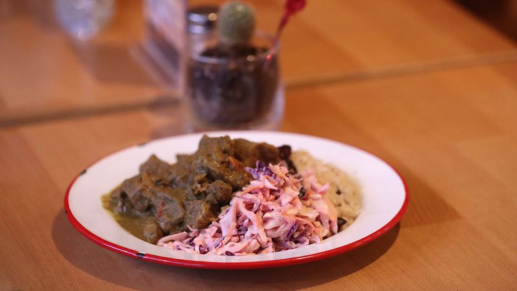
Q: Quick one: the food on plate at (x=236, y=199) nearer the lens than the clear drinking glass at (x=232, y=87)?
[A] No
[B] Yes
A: [B]
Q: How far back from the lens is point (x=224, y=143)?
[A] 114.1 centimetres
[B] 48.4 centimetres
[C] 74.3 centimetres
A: [C]
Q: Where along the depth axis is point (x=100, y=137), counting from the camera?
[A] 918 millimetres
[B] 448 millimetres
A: [A]
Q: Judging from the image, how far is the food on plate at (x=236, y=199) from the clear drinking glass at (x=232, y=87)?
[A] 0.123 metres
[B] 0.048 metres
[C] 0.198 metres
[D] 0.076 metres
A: [C]
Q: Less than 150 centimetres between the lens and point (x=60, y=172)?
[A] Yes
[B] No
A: [A]
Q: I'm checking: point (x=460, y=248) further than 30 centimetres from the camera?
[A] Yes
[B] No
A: [A]
